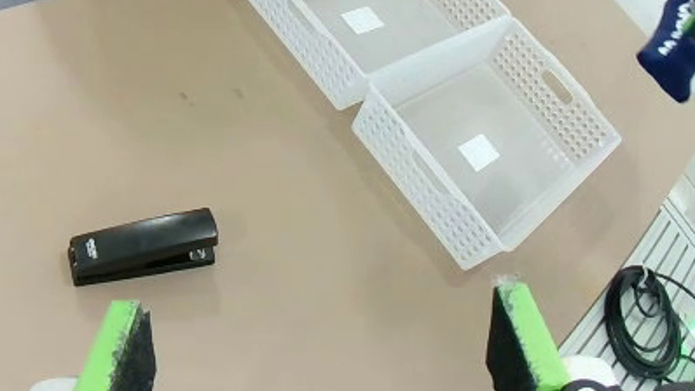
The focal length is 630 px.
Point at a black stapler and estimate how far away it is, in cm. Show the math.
Pixel: (172, 241)
Edge pixels: (69, 261), (216, 234)
Size in pixels = √((216 − 69)² + (261 − 234)²) = 149 px
True size ≈ 11.6 cm
Depth = focal length × true size / size in pixels = 630 × 11.6 / 149 = 49.0 cm
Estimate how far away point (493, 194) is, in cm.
68.4
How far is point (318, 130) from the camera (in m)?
0.65
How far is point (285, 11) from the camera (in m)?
0.67
